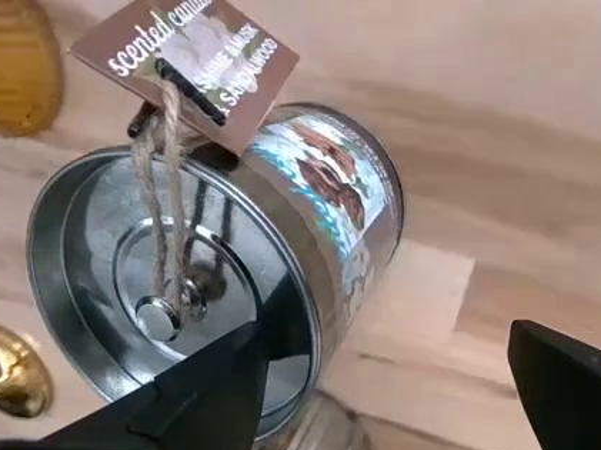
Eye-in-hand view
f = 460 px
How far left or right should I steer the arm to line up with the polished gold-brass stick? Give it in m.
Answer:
0.186 to the left
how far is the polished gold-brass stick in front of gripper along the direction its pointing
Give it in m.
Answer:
0.100
